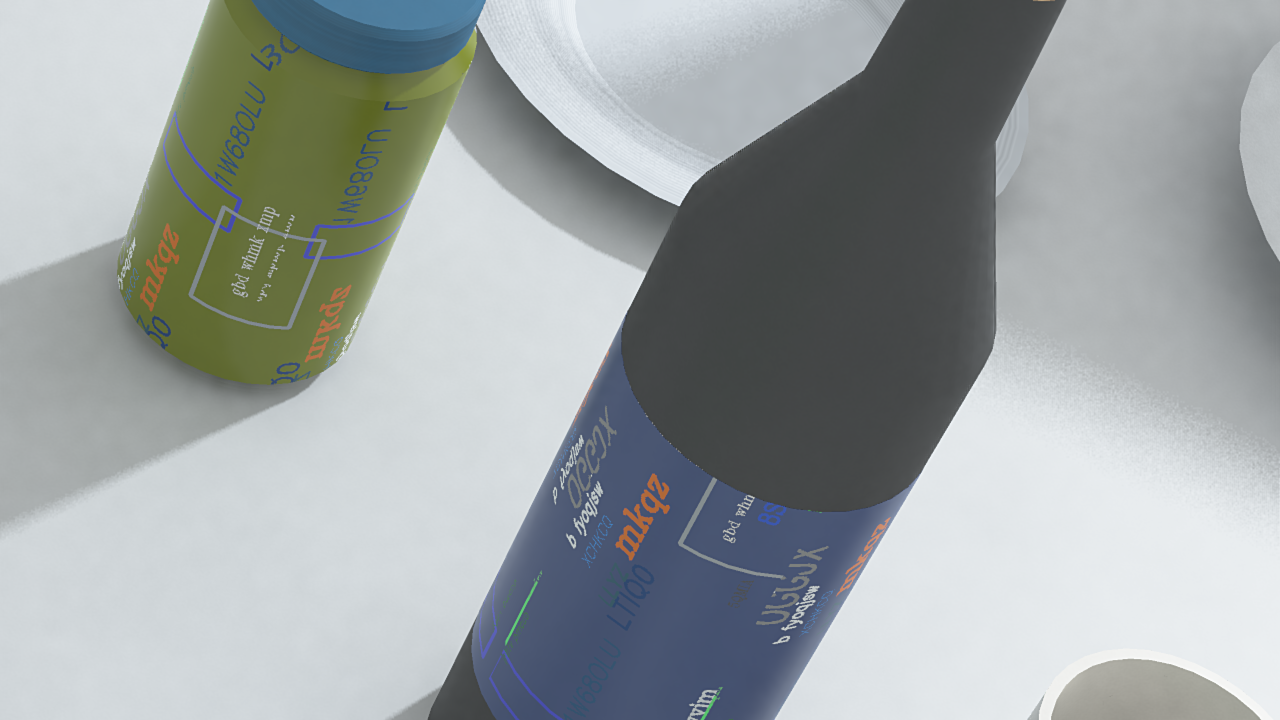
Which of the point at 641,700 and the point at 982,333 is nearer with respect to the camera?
the point at 982,333

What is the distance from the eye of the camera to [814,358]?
827 mm

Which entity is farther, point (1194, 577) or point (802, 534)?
point (1194, 577)

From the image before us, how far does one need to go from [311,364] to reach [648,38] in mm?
204

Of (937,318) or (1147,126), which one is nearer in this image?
(937,318)

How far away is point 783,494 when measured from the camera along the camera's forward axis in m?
0.852

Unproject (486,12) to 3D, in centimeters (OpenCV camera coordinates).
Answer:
(-4.5, -10.3, 115.2)

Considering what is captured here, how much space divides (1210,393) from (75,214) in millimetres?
348

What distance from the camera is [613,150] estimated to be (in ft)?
3.709

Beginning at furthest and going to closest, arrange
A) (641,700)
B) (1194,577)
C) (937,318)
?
(1194,577), (641,700), (937,318)

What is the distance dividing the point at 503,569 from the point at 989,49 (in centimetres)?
20.9

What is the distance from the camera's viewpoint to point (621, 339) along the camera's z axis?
87.3 cm

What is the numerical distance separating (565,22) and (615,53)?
18 millimetres

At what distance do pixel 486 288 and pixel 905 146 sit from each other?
30.0 cm

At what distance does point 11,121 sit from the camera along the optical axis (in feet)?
3.521

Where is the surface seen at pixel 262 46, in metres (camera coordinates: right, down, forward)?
(-0.093, -0.077, 0.956)

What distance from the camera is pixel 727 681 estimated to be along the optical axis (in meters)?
0.900

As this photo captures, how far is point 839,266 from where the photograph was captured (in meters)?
0.821

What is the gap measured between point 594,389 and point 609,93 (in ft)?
0.939

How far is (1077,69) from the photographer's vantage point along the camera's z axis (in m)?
1.258

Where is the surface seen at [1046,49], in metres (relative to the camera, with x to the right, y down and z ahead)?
(0.132, -0.101, 1.259)

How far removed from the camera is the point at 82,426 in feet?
3.300

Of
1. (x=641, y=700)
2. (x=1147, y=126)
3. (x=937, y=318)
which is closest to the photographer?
(x=937, y=318)
